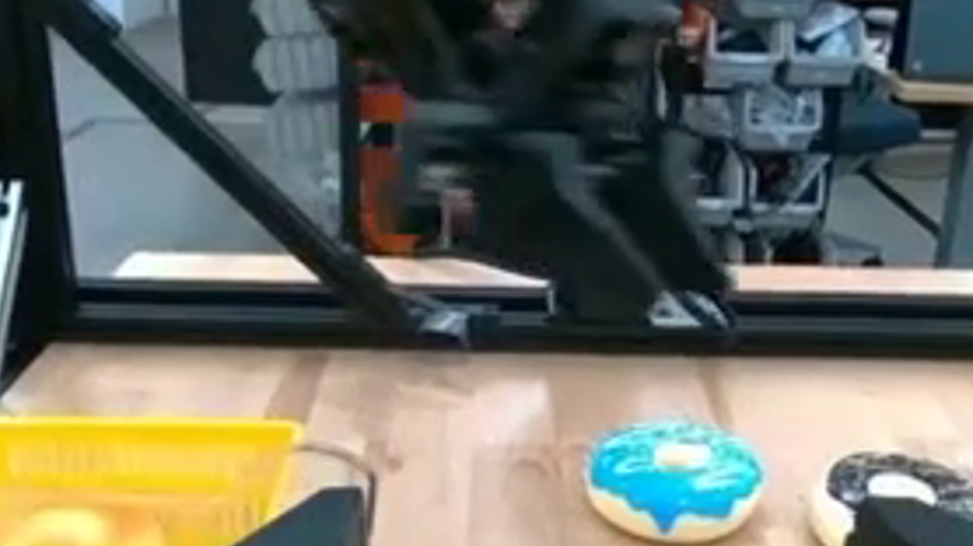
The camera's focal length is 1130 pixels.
Tell me if the frosted donut near (677, 477) would slide into a 30 mm opening without touching the sides.
=> No.
